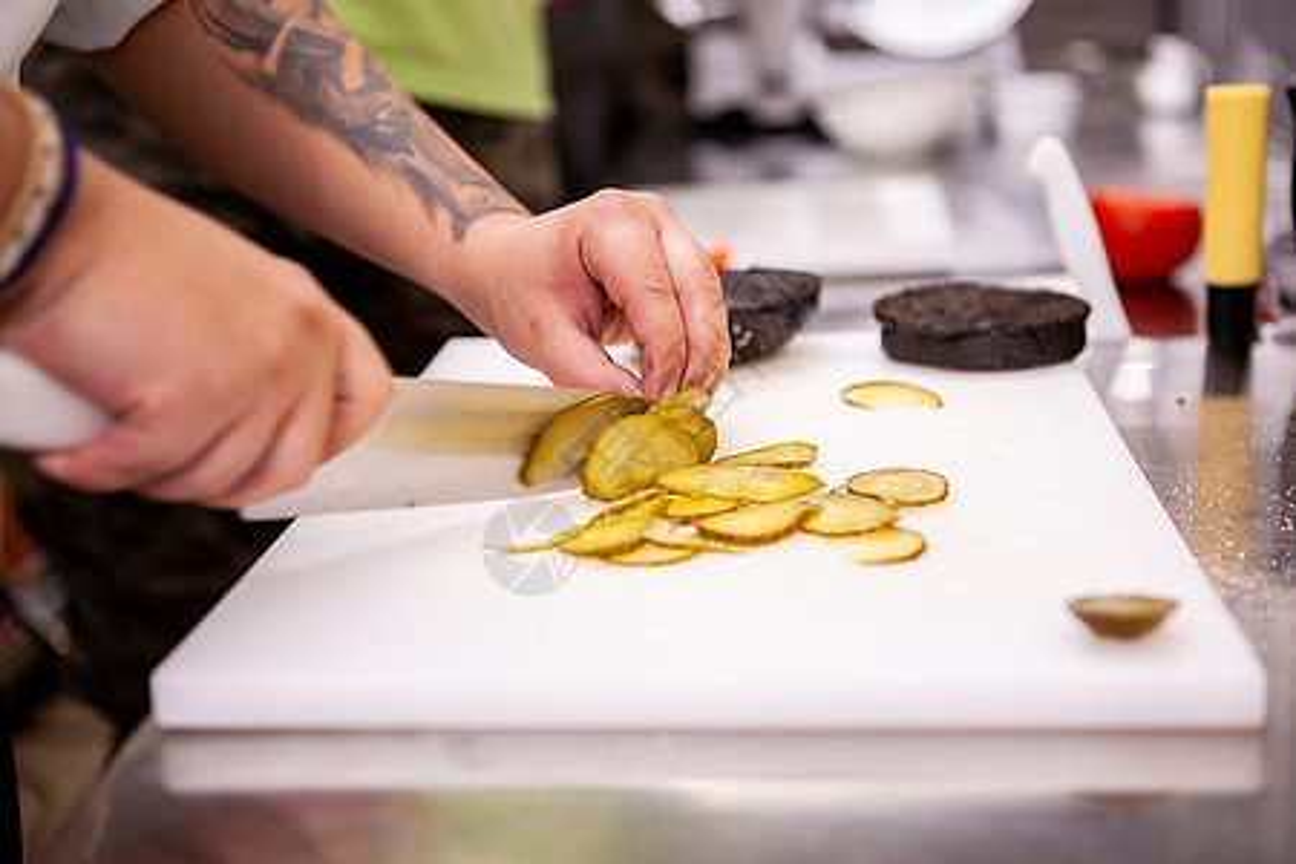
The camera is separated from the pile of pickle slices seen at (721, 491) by 1.07 m.
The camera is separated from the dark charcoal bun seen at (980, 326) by 1.23 m.
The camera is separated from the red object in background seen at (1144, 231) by 1.50 m.
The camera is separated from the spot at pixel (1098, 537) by 1.03 m.
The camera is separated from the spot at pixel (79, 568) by 1.72 m.
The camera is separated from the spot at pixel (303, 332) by 0.92 m.
